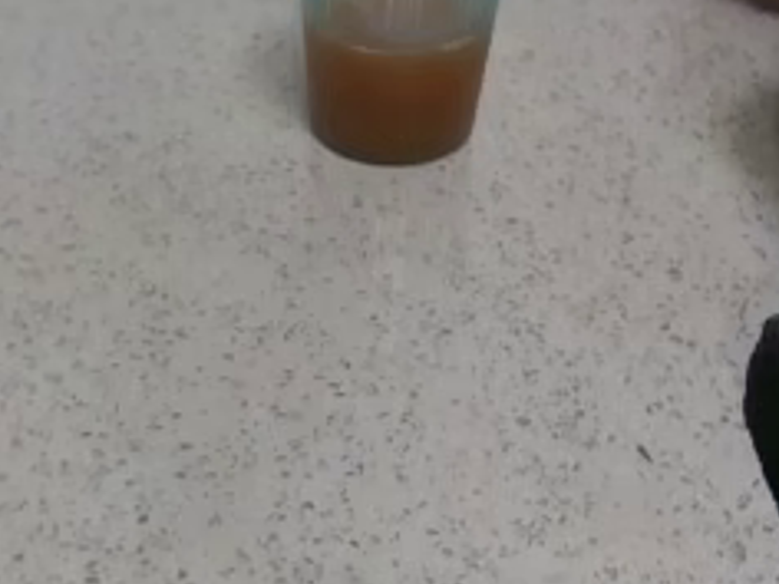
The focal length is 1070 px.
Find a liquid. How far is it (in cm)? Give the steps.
Pixel: (394, 37)
Edges: (308, 69), (483, 69)
Size in the image = 483 - 308 = 175 px
Physical size ≈ 6.9 cm
Depth = focal length × physical size / size in the image = 1070 × 6.9 / 175 = 42.2 cm
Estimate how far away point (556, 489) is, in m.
0.32
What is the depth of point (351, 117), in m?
0.43
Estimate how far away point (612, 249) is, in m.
0.40
